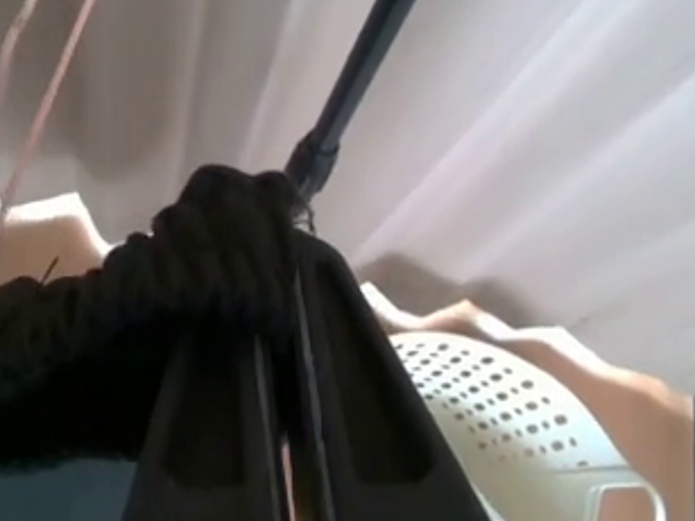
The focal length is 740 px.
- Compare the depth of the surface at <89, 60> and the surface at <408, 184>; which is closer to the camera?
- the surface at <89, 60>
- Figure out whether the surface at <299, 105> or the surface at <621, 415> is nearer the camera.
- the surface at <299, 105>
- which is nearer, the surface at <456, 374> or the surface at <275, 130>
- the surface at <275, 130>
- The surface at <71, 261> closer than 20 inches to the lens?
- no
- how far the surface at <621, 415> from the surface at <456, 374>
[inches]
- 17.7 inches
